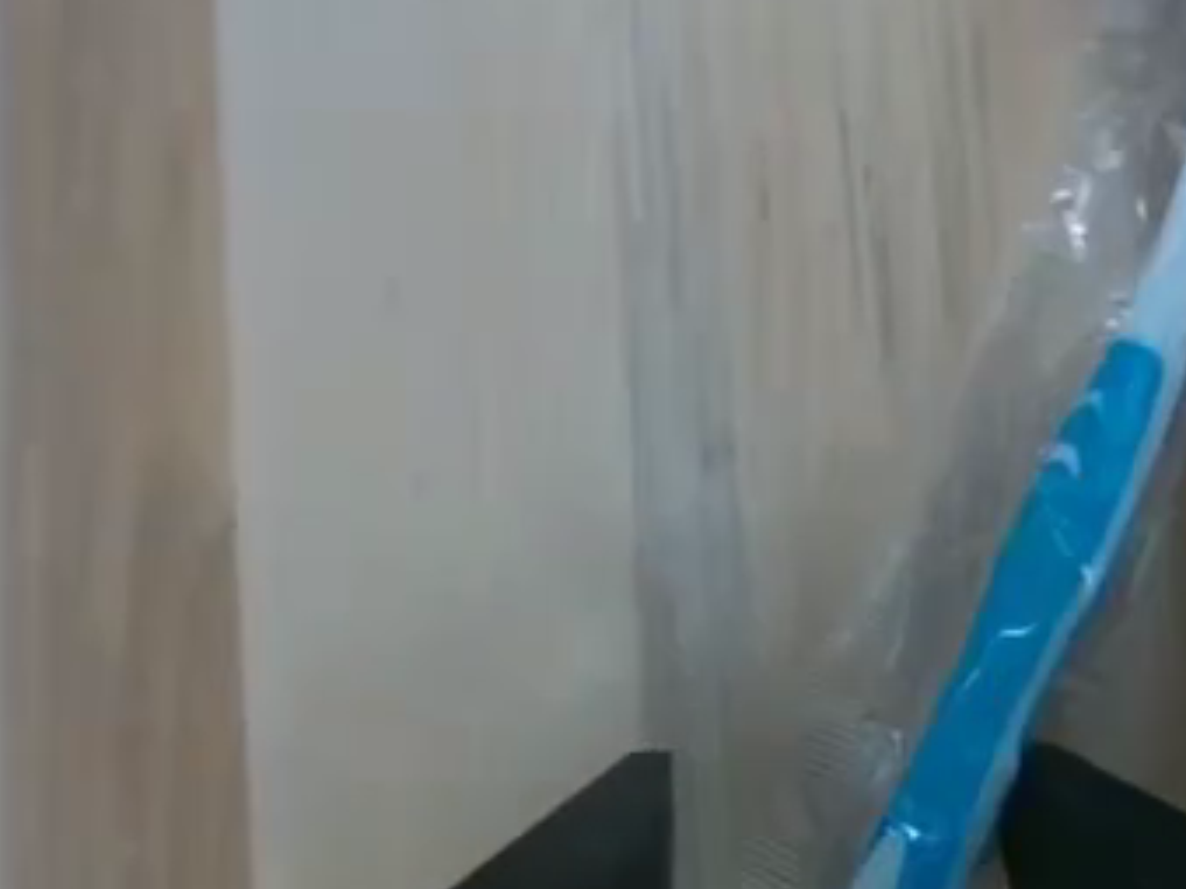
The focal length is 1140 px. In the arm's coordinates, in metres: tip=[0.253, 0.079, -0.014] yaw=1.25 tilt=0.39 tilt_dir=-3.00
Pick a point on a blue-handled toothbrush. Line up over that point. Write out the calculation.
Blue-handled toothbrush: at (1019, 642)
Where the gripper would land: (853, 778)
Gap right in the image ≈ 0.016 m
Gap up in the image ≈ 0.014 m
Image right, in the arm's axes = (cos(yaw), sin(yaw)) = (cos(1.25), sin(1.25)) = (0.315, 0.949)
Image up, in the arm's axes = (-sin(yaw), cos(yaw)) = (-0.949, 0.315)
Move = gap right × image right + gap up × image up = 0.016 × (0.315, 0.949) + 0.014 × (-0.949, 0.315) = (-0.008, 0.020) m
New position = tip + move = (0.253, 0.079) + (-0.008, 0.020) = (0.245, 0.099) m
Distance to move = √((-0.008)² + 0.020²) = 0.022 m
Already lined up (within 0.02 m)? 0.022 ≥ 0.02, so no
